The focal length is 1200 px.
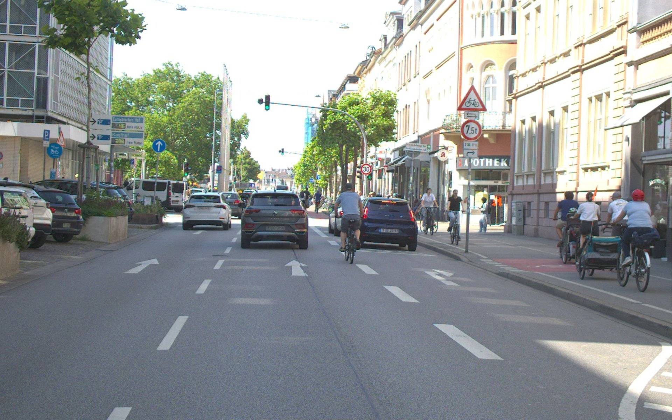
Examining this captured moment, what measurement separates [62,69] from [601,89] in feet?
128

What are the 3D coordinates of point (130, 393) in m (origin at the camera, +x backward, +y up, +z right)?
(-9.04, -1.40, -1.53)

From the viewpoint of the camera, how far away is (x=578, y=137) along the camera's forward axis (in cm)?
4278

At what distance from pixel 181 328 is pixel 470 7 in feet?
182

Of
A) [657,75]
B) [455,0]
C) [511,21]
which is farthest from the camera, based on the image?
[455,0]

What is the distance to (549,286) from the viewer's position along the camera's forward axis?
22.2 metres

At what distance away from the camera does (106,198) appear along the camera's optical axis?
33.9 m

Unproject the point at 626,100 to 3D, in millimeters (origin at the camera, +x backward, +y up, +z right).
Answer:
(-35845, 3136, 8756)

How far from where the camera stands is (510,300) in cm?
1905

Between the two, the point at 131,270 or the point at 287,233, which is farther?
the point at 287,233

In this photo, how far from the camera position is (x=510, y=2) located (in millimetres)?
63561

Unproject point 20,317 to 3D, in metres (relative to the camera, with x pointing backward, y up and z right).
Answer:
(-14.11, -1.31, -3.69)

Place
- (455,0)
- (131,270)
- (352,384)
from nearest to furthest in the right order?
(352,384), (131,270), (455,0)

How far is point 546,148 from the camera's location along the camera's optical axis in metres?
46.5

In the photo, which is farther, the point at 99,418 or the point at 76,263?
the point at 76,263

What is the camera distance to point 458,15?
235 ft

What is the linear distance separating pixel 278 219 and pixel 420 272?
691cm

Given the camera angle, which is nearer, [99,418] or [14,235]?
[99,418]

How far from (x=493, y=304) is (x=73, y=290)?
20.6 ft

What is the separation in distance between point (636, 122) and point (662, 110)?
3.12 feet

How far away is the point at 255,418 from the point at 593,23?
34.5 metres

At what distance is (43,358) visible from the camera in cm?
1089

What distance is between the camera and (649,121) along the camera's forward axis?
3062cm
